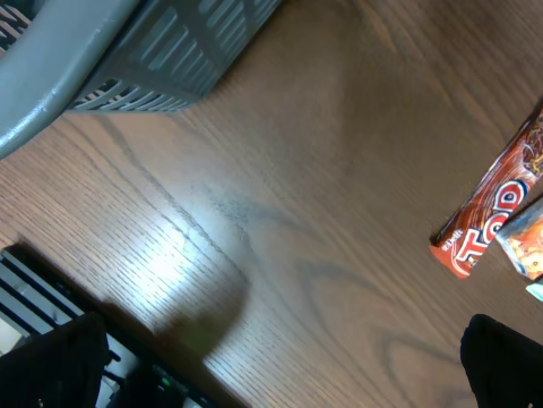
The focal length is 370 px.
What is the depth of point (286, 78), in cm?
35.0
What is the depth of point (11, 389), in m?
0.064
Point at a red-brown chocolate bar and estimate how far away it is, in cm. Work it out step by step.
Location: (537, 145)
Edges: (485, 174), (521, 202)
Apparent size = sqrt((521 - 485)^2 + (202 - 174)^2) = 46 px
Physical size ≈ 4.1 cm
Depth = focal length * physical size / apparent size = 370 * 4.1 / 46 = 33.0 cm
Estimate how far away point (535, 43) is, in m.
0.346
